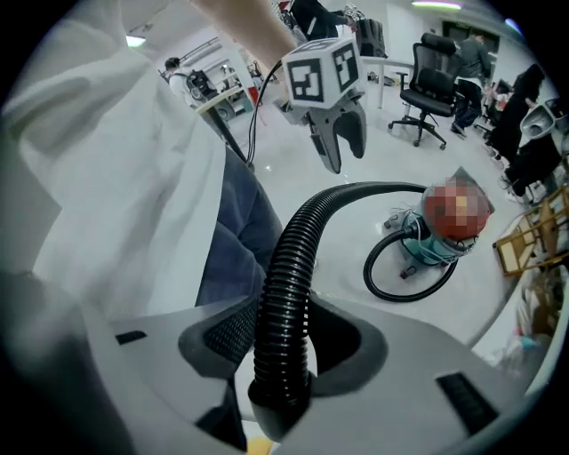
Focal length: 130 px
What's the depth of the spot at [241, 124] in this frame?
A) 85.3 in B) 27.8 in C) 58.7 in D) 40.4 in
A
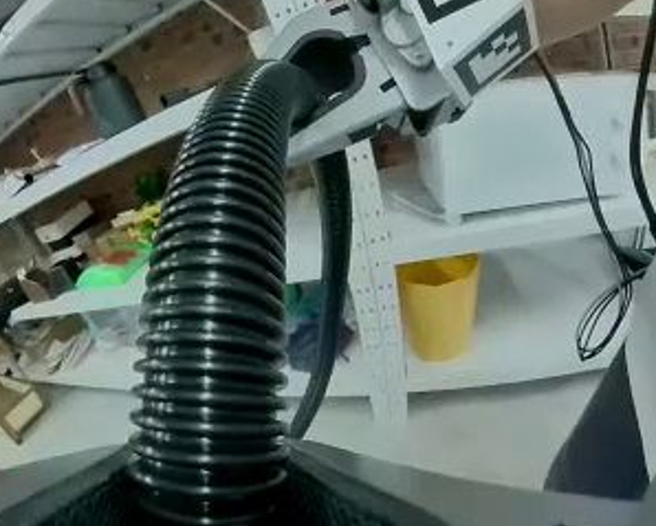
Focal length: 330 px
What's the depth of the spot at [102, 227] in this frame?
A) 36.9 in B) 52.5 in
B
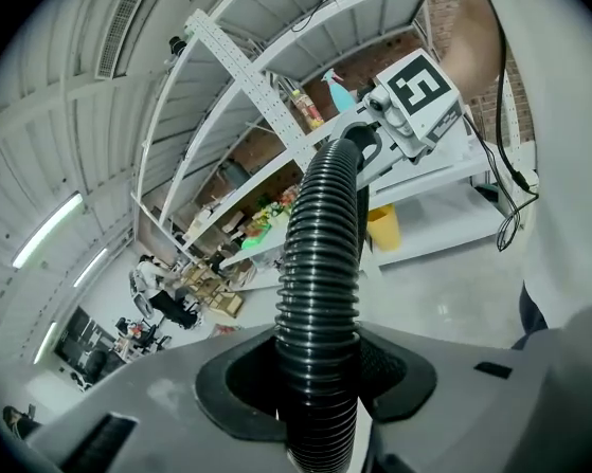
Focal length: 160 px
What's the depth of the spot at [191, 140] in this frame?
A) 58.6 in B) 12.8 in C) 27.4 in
A
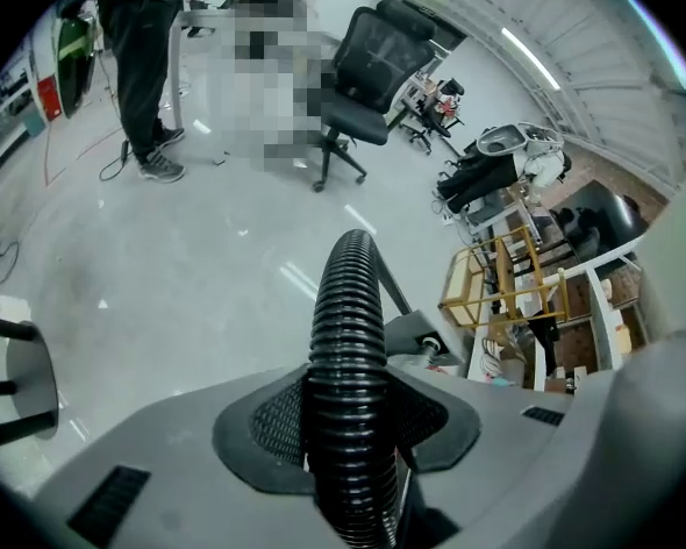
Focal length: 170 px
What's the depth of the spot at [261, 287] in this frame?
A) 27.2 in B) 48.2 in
A
